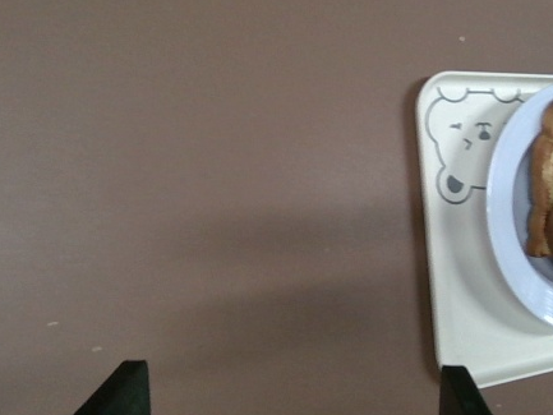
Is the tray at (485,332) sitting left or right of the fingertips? right
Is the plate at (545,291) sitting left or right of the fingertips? right
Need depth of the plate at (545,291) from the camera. 43.4cm
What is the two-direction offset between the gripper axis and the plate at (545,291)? 20.3cm to the right, 3.8cm down
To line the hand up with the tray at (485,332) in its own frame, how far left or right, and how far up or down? 14.8cm to the right, 7.2cm down
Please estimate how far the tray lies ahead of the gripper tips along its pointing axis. 26.1cm
